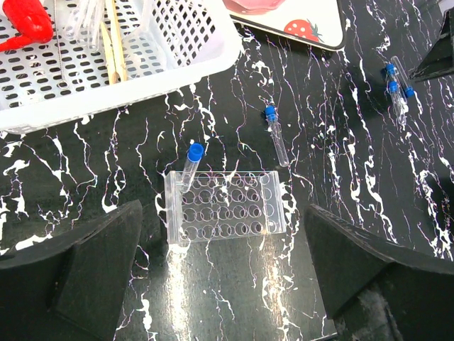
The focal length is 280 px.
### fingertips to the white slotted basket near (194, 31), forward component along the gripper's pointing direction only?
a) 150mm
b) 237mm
b) 237mm

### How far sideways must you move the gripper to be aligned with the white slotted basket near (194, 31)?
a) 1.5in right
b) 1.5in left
b) 1.5in left

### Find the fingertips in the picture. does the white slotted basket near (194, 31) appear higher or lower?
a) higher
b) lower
a) higher

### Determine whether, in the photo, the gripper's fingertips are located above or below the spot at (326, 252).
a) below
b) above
b) above

